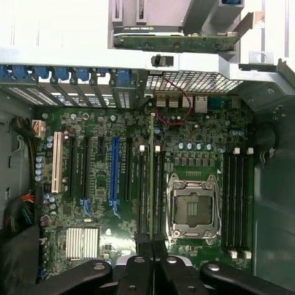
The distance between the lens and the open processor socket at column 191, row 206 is 35 centimetres.
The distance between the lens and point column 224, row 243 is 35 centimetres.
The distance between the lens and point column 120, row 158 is 35 centimetres.
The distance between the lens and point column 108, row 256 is 35 centimetres.
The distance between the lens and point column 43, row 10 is 38 centimetres.
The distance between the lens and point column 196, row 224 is 35 centimetres.
